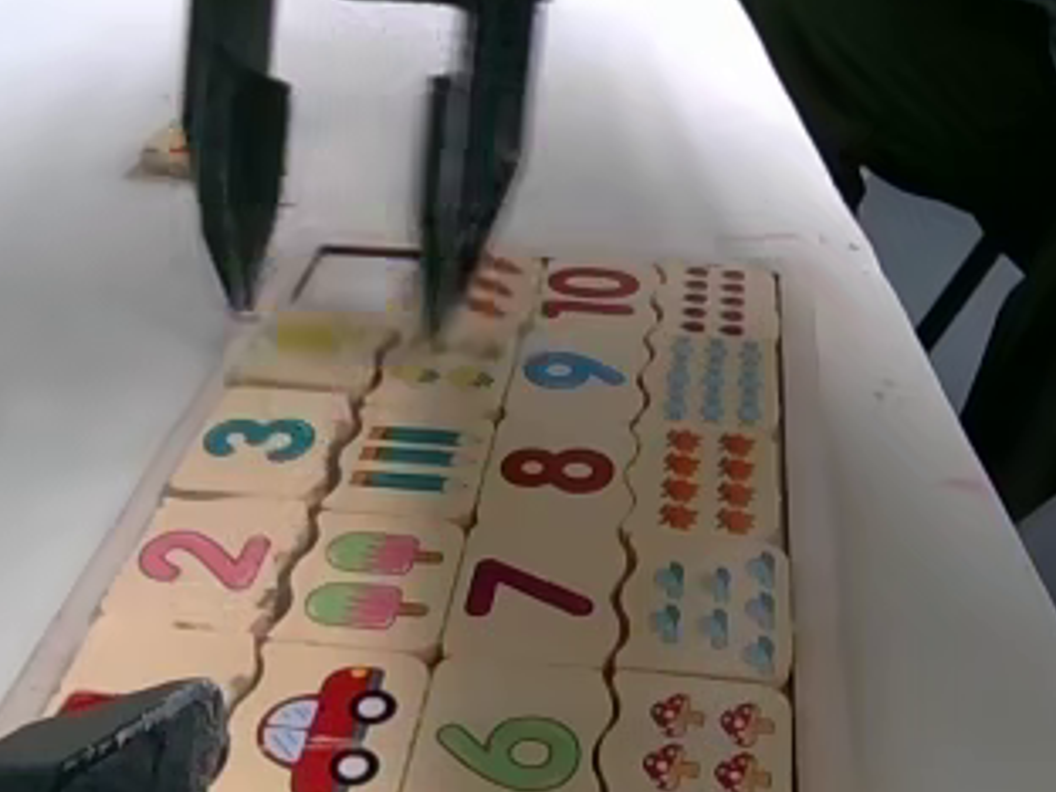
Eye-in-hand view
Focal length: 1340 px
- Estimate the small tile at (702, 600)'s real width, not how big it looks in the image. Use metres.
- about 0.03 m
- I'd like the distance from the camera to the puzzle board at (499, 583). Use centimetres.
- about 23 cm
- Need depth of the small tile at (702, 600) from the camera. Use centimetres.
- about 23 cm
